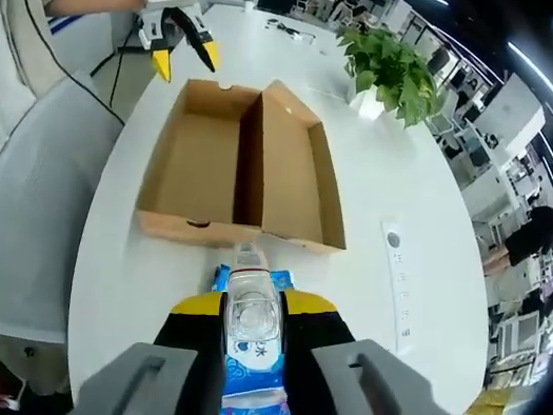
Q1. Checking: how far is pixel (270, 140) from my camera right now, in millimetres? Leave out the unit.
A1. 344

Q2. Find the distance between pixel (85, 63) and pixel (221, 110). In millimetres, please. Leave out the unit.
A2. 2098

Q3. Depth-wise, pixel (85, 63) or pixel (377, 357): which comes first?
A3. pixel (377, 357)

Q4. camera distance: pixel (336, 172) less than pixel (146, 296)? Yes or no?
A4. no

